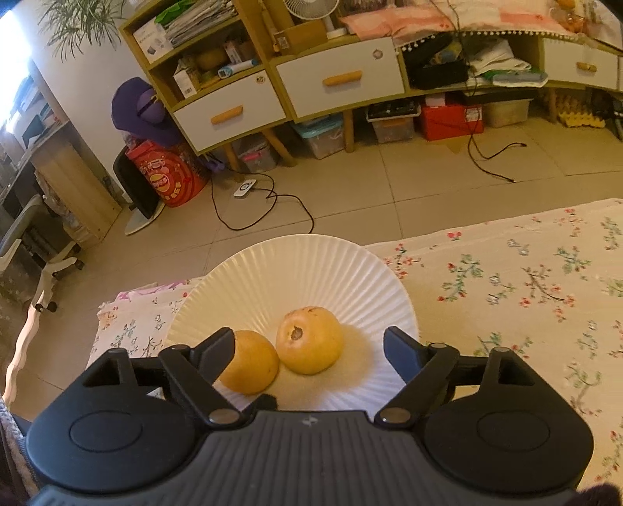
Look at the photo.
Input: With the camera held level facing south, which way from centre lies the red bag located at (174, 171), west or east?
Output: east
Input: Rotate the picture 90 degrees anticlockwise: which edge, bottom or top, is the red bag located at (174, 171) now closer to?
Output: bottom
